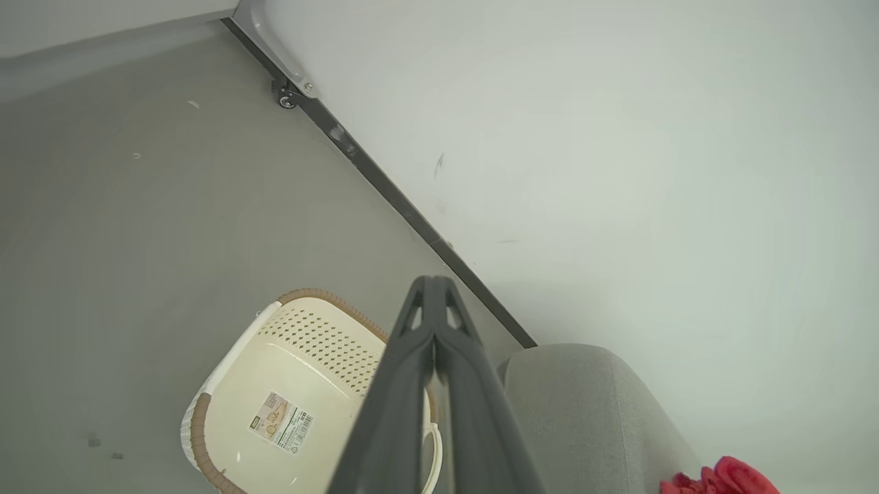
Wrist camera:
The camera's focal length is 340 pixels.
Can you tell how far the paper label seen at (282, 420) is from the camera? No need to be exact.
49 centimeters
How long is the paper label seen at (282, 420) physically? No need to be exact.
8 centimeters
